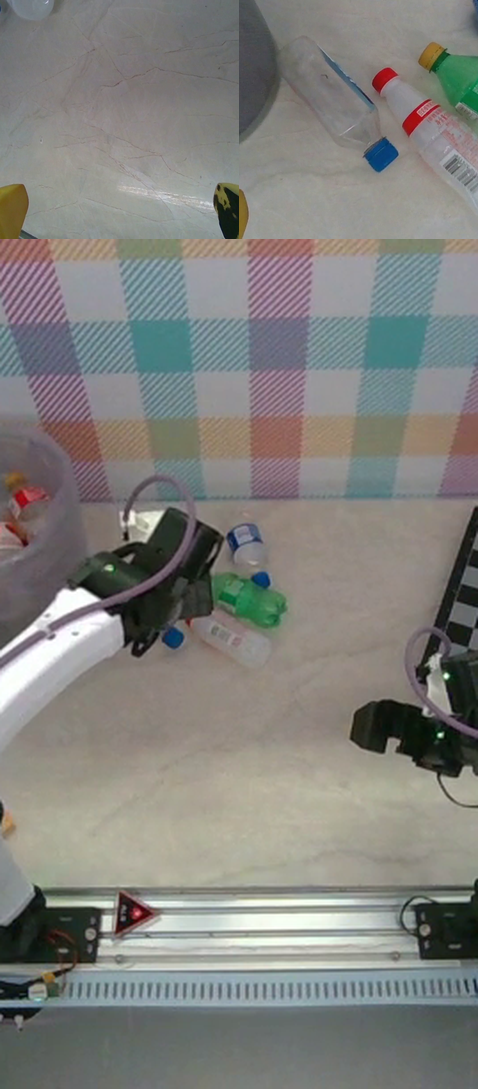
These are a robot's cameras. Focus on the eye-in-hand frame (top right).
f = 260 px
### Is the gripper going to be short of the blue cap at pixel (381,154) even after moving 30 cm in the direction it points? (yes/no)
no

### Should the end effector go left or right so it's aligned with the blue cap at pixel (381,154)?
right

